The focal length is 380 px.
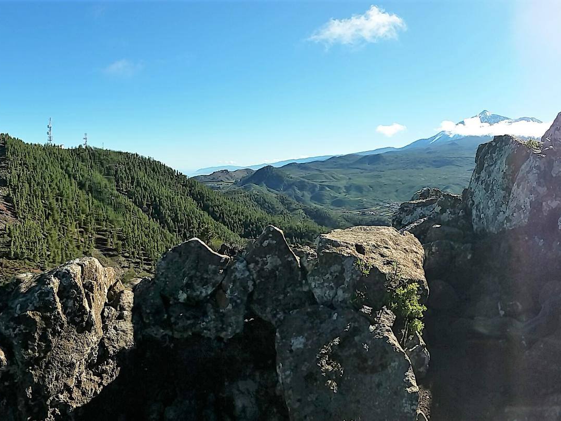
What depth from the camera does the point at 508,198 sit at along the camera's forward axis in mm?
21006

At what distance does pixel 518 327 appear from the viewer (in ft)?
54.6

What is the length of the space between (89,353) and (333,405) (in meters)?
8.45

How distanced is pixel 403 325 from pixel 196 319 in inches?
304

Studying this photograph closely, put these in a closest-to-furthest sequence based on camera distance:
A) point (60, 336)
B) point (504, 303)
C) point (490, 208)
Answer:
1. point (60, 336)
2. point (504, 303)
3. point (490, 208)

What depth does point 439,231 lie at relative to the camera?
2207 centimetres

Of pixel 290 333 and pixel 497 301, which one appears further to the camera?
pixel 497 301

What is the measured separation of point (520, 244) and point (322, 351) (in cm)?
1284

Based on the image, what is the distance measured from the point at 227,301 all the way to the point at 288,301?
2.42 metres

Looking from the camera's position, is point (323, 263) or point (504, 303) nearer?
point (323, 263)

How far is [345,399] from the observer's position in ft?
39.0

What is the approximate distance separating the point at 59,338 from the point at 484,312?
57.2 ft

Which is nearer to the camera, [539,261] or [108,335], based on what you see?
[108,335]

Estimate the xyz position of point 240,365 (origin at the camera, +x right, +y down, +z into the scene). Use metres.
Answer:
(-1.56, 5.87, 14.33)

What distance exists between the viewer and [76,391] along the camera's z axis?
1213 centimetres

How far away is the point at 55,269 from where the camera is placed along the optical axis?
530 inches

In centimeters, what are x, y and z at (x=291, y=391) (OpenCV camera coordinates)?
(31, 571, 1211)

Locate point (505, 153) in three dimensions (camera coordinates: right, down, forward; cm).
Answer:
(1229, -312, 2246)

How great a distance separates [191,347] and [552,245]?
17.0 m

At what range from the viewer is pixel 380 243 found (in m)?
16.6

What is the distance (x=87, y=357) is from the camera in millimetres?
12757

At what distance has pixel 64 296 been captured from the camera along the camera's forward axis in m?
12.6

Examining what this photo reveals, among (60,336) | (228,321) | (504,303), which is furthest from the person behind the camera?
(504,303)
